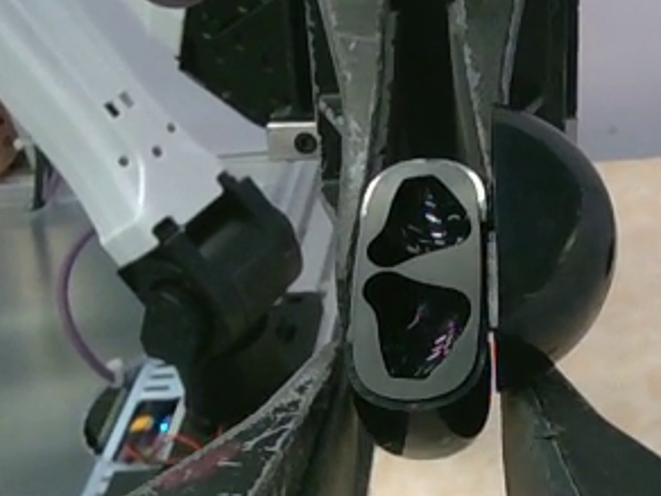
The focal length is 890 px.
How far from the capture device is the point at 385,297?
135 millimetres

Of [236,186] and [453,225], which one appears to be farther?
[236,186]

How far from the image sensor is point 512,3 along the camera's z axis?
168 millimetres

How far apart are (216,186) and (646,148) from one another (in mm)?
440

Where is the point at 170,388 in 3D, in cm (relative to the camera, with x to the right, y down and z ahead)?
(-10.2, 9.2, 60.2)

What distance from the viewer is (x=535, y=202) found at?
13.5 centimetres

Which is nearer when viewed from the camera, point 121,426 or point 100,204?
point 100,204

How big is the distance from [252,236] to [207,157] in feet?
0.159

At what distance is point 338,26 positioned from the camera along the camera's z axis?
0.170m

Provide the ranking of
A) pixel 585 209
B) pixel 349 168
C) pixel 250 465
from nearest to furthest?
pixel 250 465 → pixel 585 209 → pixel 349 168

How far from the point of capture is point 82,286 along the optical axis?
2.367ft

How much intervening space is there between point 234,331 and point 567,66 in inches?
12.62

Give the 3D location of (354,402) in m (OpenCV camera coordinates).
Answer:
(0.004, 0.022, 0.131)

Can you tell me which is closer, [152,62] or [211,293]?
[211,293]

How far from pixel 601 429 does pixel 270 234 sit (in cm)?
40.2

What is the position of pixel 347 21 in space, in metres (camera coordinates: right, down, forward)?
(0.003, -0.043, 0.170)

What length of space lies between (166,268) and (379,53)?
0.319 meters

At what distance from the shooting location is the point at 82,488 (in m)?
0.548

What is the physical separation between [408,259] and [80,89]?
0.355 meters

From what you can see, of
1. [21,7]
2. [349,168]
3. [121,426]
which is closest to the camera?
[349,168]

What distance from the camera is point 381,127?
159 mm

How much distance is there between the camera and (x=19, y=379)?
0.643 meters

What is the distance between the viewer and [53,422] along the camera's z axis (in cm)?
60.1
